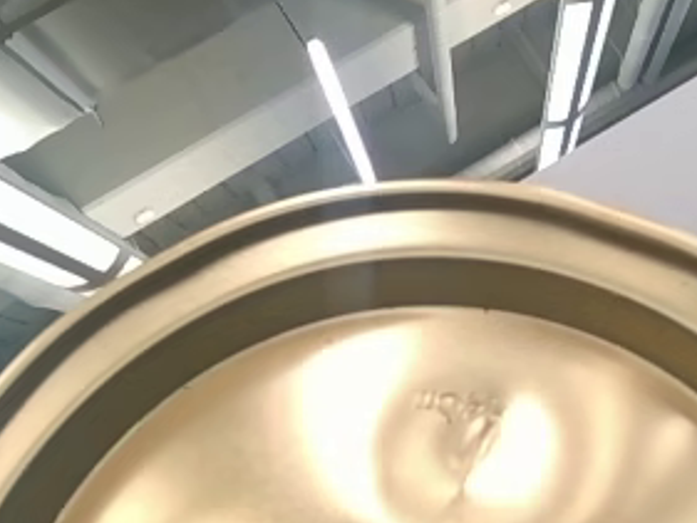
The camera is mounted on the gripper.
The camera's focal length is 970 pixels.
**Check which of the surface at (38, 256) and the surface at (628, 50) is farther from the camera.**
The surface at (628, 50) is the farther one.

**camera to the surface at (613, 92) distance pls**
Maybe 4.19 m.

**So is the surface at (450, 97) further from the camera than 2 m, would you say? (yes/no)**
yes

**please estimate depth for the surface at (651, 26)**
3.80 m or so.

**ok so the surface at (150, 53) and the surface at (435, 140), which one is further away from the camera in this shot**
Looks like the surface at (435, 140).

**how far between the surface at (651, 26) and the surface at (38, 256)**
Looks like 2.79 m.

